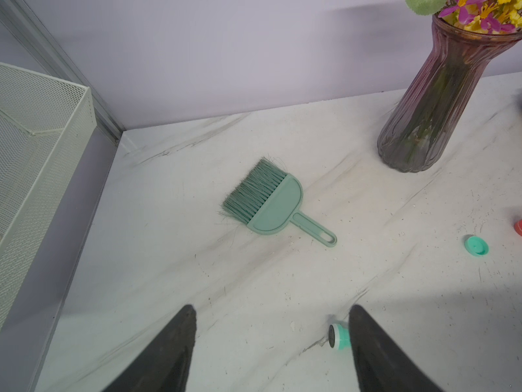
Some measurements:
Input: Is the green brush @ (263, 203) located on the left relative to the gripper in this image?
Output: Yes.
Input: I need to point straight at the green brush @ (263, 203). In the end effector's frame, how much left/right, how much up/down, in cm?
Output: Left by 2.0 cm and down by 9.9 cm.
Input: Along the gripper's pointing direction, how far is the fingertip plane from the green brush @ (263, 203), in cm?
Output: Approx. 27.2 cm.
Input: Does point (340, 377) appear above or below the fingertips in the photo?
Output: Below.
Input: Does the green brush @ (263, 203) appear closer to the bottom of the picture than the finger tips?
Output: No.
